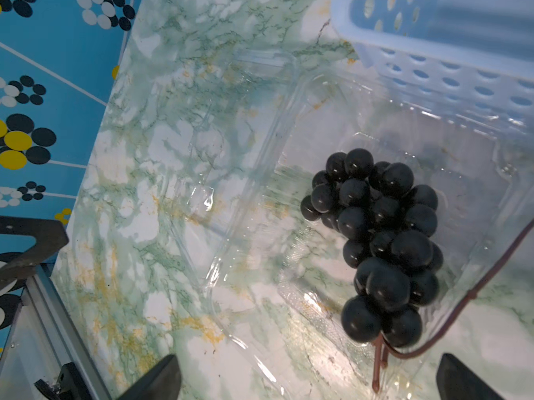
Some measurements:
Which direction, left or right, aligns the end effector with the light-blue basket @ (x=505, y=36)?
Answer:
Right.
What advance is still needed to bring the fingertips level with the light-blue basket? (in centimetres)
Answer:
Approximately 12.8 cm.
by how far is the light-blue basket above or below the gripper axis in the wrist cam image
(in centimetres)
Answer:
11.0 cm up.
